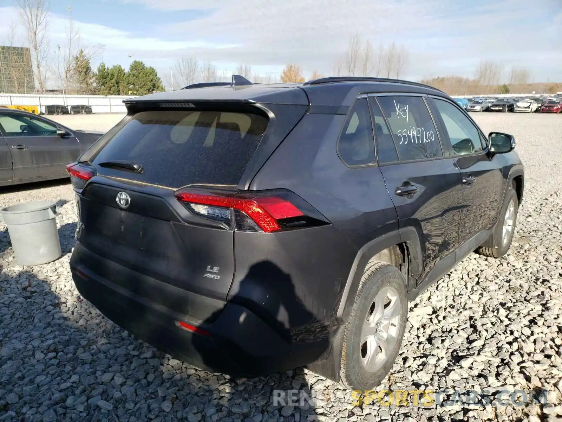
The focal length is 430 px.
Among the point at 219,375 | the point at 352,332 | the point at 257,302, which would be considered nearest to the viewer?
the point at 257,302

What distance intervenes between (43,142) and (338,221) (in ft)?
26.3

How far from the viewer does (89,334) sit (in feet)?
11.1

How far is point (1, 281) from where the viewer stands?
171 inches

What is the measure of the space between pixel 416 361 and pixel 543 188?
7568mm

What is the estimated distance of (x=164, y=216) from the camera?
7.12 ft

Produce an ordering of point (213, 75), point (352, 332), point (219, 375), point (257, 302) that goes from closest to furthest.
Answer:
point (257, 302) < point (352, 332) < point (219, 375) < point (213, 75)

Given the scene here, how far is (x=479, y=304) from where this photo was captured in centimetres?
388

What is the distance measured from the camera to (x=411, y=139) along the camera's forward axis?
123 inches

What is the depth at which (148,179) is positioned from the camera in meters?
2.33

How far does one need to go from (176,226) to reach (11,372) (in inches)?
73.0

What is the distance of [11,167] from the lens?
783 centimetres

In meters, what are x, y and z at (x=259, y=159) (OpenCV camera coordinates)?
(-0.10, -0.25, 2.08)

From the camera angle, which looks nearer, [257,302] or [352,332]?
[257,302]

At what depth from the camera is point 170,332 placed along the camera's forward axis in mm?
2217

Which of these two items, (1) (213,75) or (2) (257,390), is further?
(1) (213,75)

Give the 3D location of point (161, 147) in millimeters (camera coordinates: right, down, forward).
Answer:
(-697, -367, 2480)

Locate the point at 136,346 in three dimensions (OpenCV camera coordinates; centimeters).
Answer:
(-109, 102, 321)

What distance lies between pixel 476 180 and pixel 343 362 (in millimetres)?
2226

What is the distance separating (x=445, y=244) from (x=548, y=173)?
909 centimetres

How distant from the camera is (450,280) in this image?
4.42 meters

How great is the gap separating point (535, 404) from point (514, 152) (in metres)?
3.22

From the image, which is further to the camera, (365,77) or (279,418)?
(365,77)
